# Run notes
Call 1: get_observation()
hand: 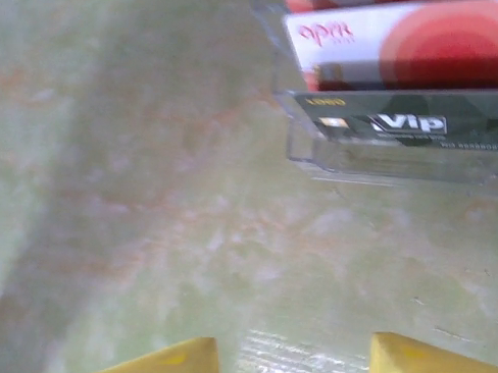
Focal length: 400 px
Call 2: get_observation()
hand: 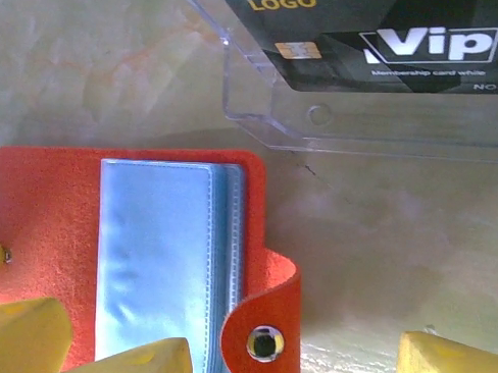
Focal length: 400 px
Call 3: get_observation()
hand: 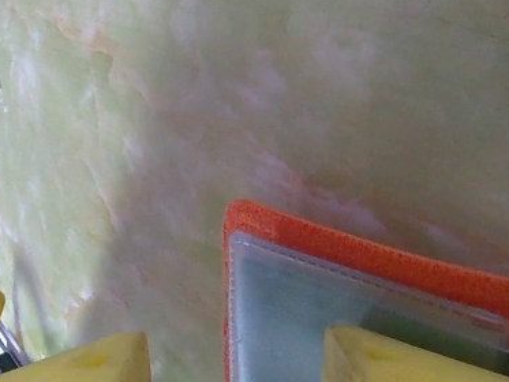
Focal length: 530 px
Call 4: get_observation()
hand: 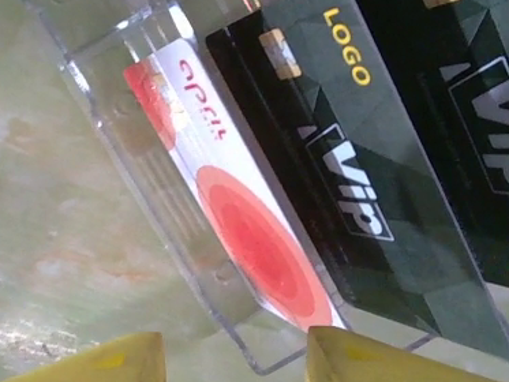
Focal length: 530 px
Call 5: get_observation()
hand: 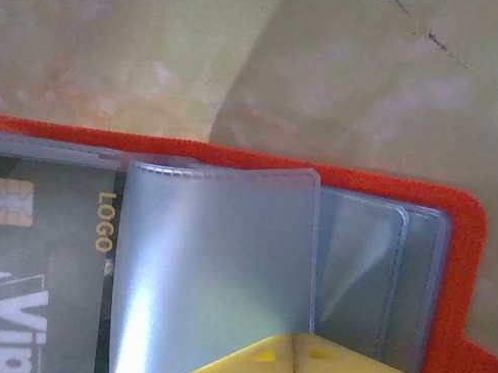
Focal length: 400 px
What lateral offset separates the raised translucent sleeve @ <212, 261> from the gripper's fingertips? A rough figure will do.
2 centimetres left
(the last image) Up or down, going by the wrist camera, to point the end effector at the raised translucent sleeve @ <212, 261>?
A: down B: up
B
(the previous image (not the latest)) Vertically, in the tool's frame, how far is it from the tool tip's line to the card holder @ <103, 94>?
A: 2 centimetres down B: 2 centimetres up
B
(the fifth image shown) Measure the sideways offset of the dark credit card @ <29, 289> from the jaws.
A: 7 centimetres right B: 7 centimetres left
B
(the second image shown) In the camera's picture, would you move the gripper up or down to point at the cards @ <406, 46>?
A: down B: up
B
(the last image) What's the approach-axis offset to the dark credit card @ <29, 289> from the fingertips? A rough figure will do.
1 centimetre
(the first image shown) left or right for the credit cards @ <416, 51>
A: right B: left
A
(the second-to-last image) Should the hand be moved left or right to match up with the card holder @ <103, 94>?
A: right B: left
B
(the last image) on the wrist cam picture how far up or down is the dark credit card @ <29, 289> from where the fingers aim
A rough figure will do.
1 centimetre up
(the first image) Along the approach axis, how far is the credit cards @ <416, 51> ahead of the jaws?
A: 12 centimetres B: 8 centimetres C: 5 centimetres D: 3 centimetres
B
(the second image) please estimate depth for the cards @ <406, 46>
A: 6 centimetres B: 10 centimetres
B
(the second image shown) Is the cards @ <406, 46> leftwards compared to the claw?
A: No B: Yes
A
